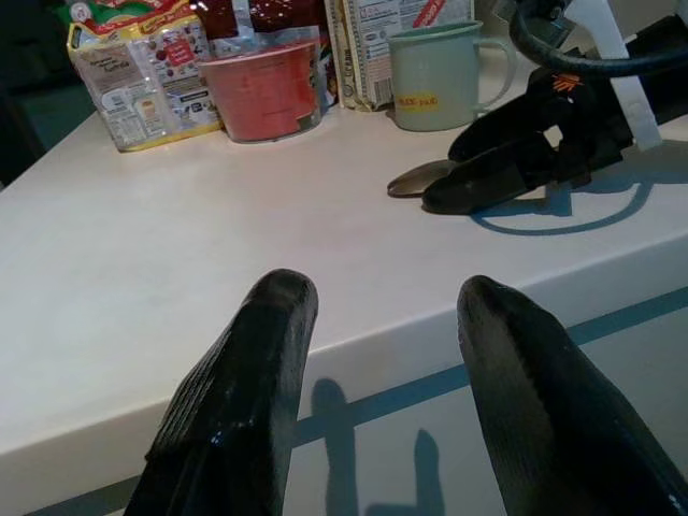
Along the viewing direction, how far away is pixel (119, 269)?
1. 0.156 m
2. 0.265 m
2

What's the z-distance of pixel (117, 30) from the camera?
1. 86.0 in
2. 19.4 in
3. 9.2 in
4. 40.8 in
2

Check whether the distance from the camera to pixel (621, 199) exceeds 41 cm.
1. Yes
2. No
2

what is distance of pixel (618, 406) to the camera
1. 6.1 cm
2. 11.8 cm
1

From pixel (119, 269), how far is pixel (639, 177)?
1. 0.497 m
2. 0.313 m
2

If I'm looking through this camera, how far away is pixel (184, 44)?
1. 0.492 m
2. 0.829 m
1

